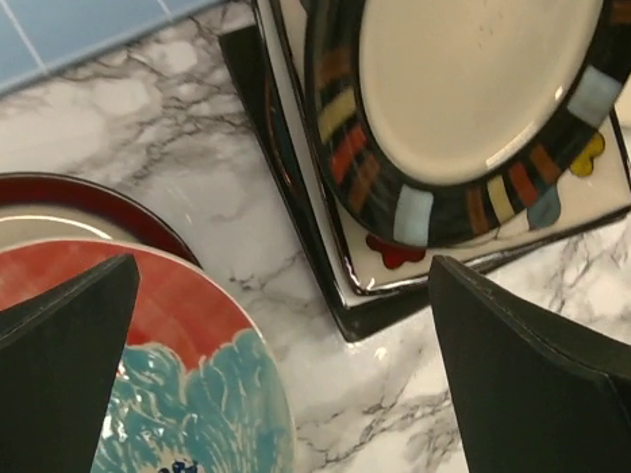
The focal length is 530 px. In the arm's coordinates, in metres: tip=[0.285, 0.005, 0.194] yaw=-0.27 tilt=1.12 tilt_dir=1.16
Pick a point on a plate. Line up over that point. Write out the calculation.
Plate: at (481, 18)
Where the gripper would land: (221, 296)
Error right in the picture: about 0.108 m
Error up in the picture: about 0.126 m
Picture right, in the arm's axes = (cos(yaw), sin(yaw)) = (cos(-0.27), sin(-0.27)) = (0.964, -0.267)
Picture up, in the arm's axes = (-sin(yaw), cos(yaw)) = (0.267, 0.964)
Move = error right * picture right + error up * picture up = 0.108 * (0.964, -0.267) + 0.126 * (0.267, 0.964) = (0.138, 0.093) m
New position = tip + move = (0.285, 0.005) + (0.138, 0.093) = (0.423, 0.098) m
Distance to move = sqrt(0.138^2 + 0.093^2) = 0.166 m
Lined up to begin with (within 0.02 m)? 0.166 >= 0.02, so no
